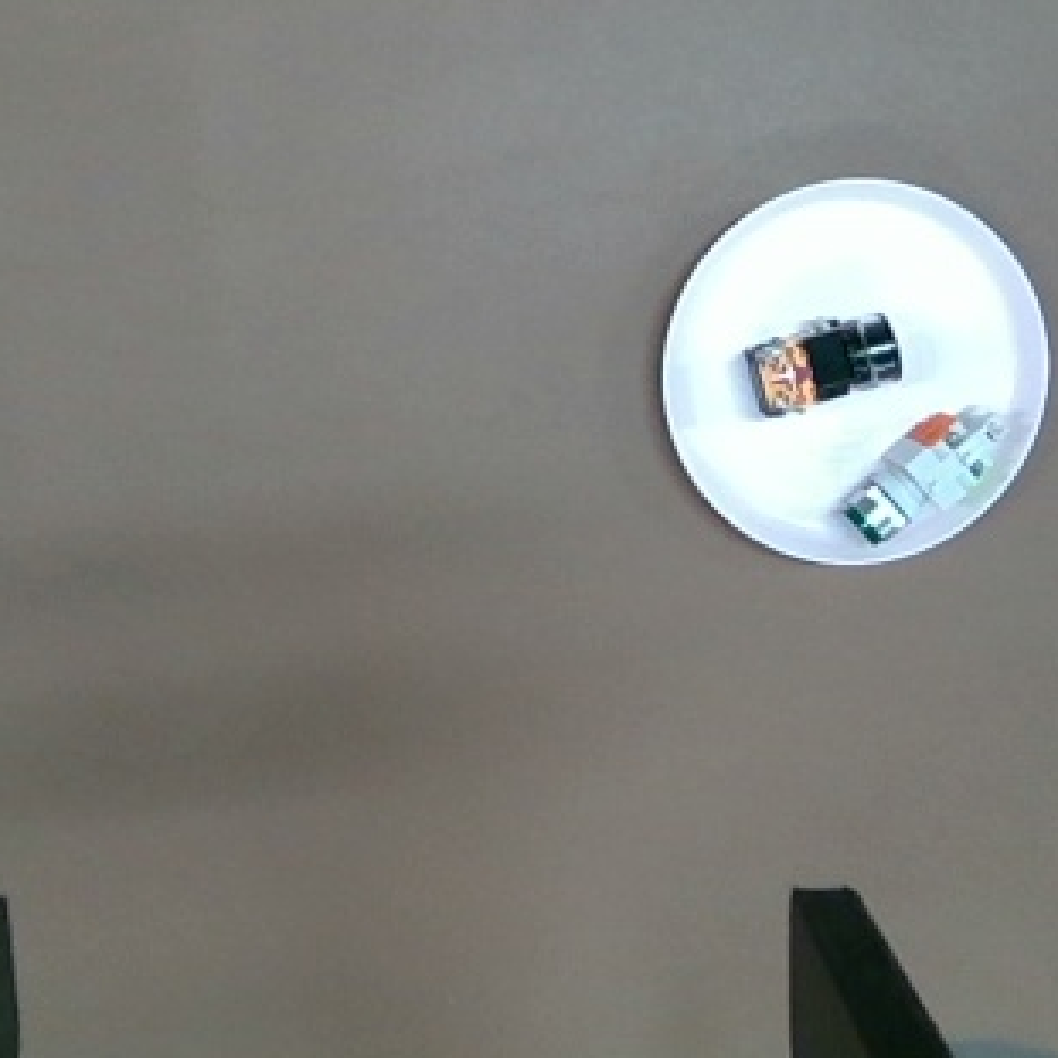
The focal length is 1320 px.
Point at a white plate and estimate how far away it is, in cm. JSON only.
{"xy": [845, 246], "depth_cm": 63.4}
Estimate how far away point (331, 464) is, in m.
0.651
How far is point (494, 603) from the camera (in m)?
0.660
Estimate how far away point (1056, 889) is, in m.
0.678
